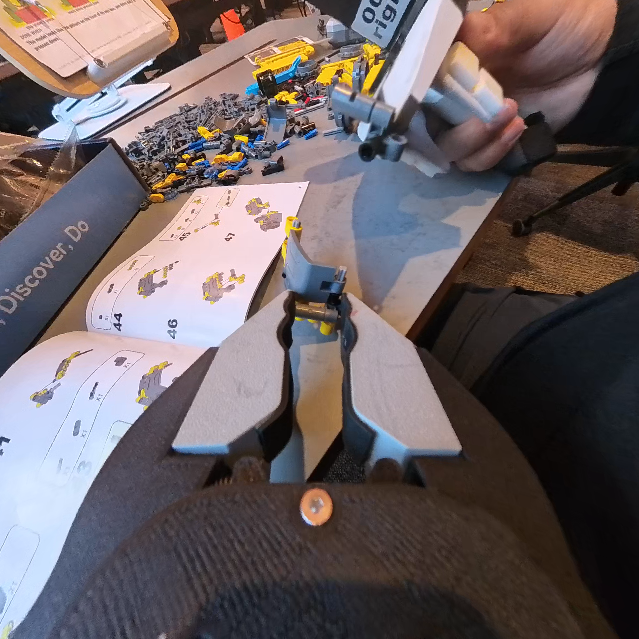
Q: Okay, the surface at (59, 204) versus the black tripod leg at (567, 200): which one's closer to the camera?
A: the surface at (59, 204)
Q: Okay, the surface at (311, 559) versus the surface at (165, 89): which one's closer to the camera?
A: the surface at (311, 559)
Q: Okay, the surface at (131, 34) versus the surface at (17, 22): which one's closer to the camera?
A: the surface at (17, 22)
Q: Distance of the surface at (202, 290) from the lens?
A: about 0.181m
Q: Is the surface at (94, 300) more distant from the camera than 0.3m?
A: nope
